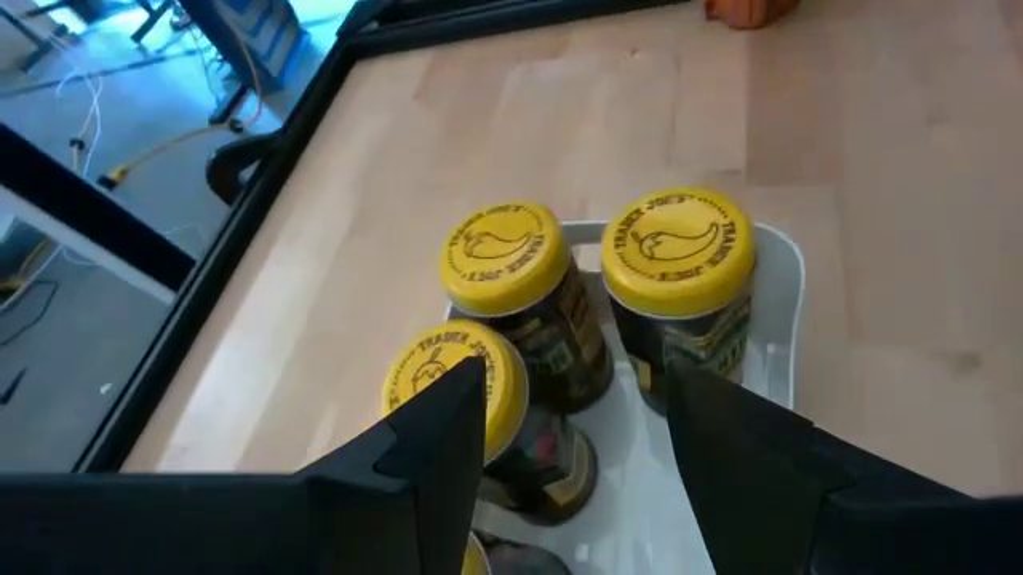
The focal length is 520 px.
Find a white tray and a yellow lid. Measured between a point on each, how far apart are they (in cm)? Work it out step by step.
White tray: pixel (630, 535), depth ≈ 22.3 cm
Yellow lid: pixel (676, 249), depth ≈ 16.4 cm
Gap in the image plane ≈ 11.9 cm
Depth gap = 22.3 - 16.4 = 5.9 cm
Total distance = sqrt(gap in the image plane^2 + depth gap^2) = sqrt(11.9^2 + 5.9^2) = 13.3 cm
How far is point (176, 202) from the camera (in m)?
2.282
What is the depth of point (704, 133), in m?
0.338
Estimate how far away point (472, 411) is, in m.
0.087
